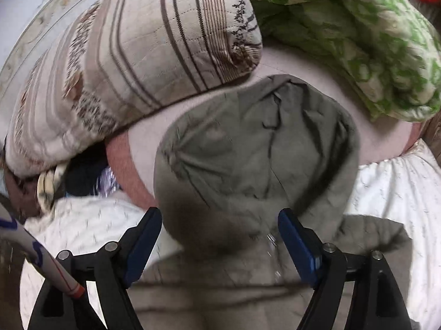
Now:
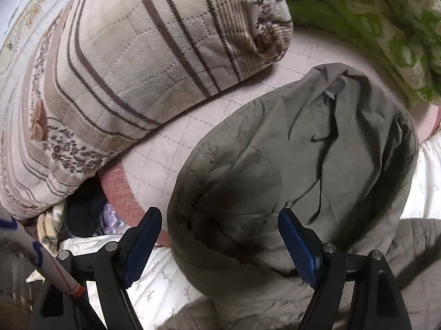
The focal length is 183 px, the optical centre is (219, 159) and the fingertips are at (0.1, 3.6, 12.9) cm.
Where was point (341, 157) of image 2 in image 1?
[288, 143]
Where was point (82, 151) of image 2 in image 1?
[102, 115]
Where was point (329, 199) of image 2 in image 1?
[278, 176]
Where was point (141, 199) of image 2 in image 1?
[137, 162]
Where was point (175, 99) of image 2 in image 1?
[175, 88]
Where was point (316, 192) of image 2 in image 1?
[267, 167]
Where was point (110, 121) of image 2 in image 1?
[130, 95]
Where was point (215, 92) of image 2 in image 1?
[204, 88]
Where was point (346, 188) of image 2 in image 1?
[293, 170]
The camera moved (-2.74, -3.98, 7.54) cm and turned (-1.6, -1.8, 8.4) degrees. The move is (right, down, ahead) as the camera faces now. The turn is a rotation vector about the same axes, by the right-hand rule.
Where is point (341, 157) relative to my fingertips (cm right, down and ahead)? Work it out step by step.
Match in image 1: (288, 143)
Lens distortion: too large to triangulate
Estimated depth ≈ 15.5 cm
Right of the camera ≈ 12.4 cm
Down from the camera ≈ -0.3 cm
From the fingertips = (right, down, depth) - fingertips = (12.4, -0.3, 15.5) - (0.1, 3.6, 12.9) = (12.3, -3.9, 2.6) cm
Between the fingers? no
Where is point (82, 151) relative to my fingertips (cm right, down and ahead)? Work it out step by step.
Match in image 1: (102, 115)
Lens distortion: too large to triangulate
Estimated depth ≈ 16.4 cm
Right of the camera ≈ -15.6 cm
Down from the camera ≈ -0.9 cm
From the fingertips = (right, down, depth) - fingertips = (-15.6, -0.9, 16.4) - (0.1, 3.6, 12.9) = (-15.7, -4.5, 3.5) cm
Between the fingers? no
